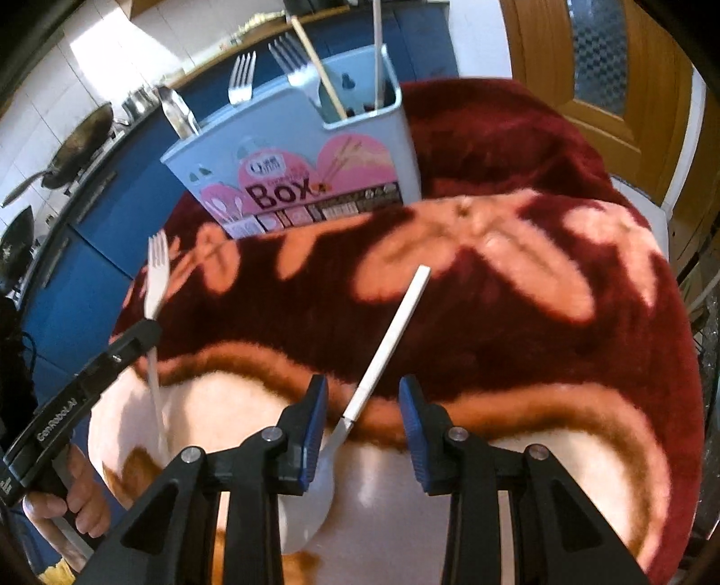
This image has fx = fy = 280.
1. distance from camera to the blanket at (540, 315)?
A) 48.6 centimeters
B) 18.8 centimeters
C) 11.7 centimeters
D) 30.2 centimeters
C) 11.7 centimeters
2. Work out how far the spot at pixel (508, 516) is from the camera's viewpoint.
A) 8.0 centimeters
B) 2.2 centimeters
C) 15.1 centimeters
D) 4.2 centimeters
A) 8.0 centimeters
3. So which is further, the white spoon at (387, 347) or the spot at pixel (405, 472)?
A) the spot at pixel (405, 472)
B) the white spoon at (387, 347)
B) the white spoon at (387, 347)
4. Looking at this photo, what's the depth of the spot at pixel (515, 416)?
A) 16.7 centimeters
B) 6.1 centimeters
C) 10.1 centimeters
C) 10.1 centimeters
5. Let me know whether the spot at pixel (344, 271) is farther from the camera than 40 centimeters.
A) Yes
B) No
B) No
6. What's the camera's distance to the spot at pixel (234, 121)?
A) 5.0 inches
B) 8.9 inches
A) 5.0 inches
